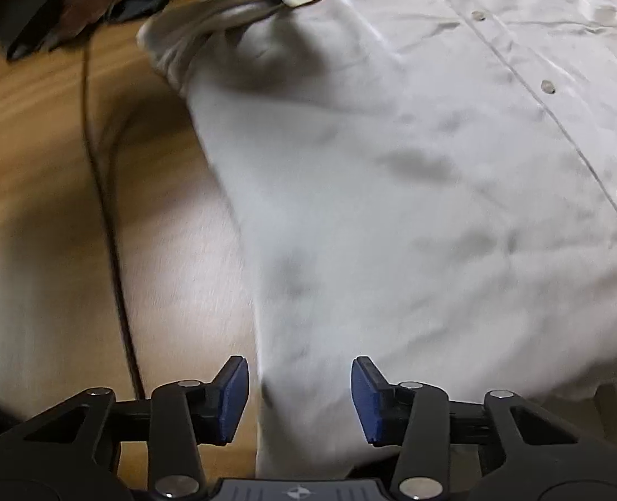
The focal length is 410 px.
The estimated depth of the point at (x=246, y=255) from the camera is 21.4 cm.
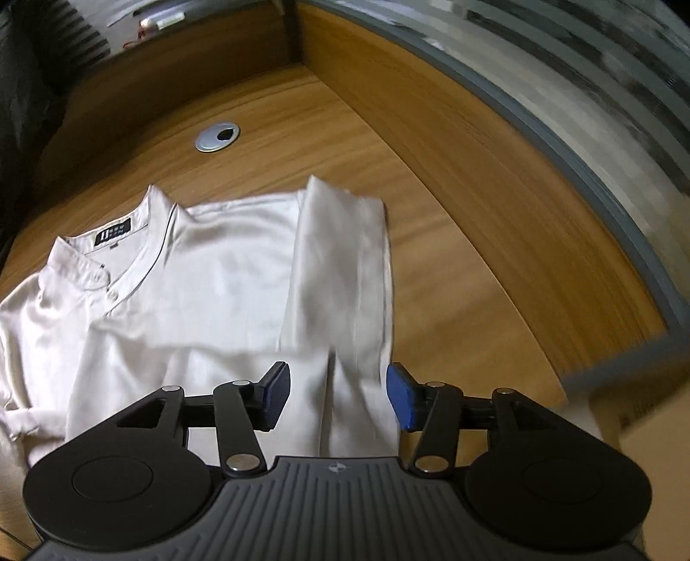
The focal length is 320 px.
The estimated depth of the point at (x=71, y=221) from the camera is 31.1 cm.
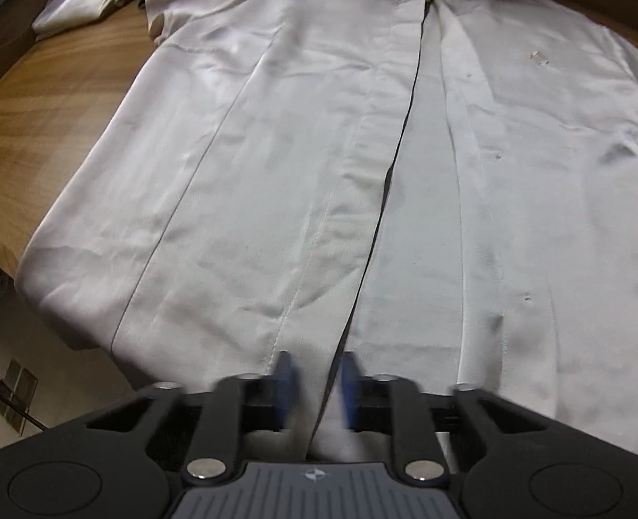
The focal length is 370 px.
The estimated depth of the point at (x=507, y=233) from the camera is 18.7 cm.
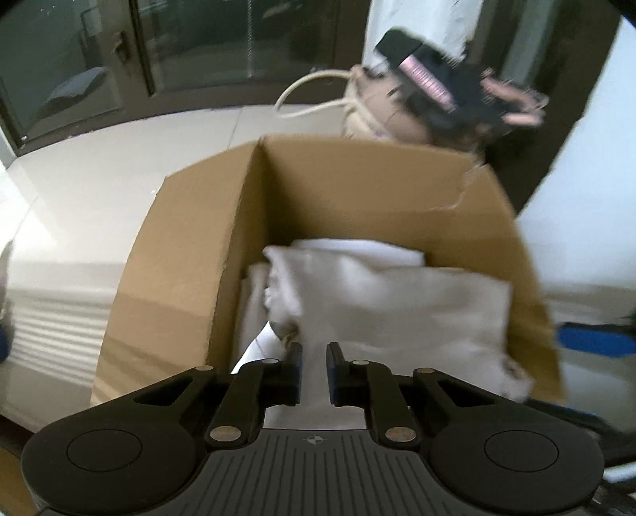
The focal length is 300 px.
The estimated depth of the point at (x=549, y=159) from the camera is 27.3 cm.
